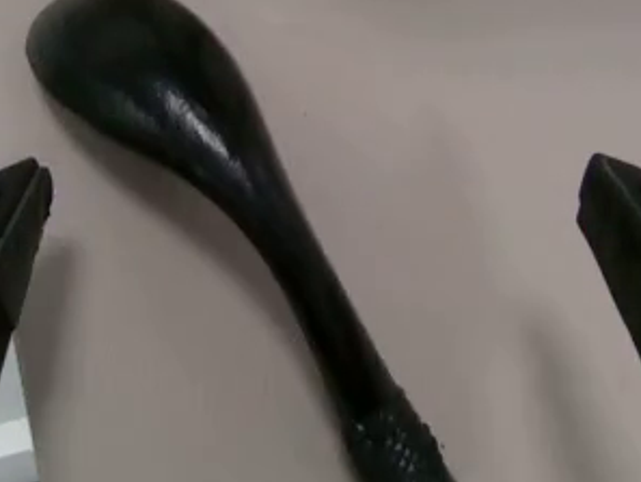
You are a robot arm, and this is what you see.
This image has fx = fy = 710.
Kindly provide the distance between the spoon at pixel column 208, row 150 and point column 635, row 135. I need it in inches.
5.2 inches or so.
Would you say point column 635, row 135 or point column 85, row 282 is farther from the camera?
It would be point column 635, row 135.
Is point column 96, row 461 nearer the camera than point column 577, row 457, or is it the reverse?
Point column 96, row 461 is closer to the camera.
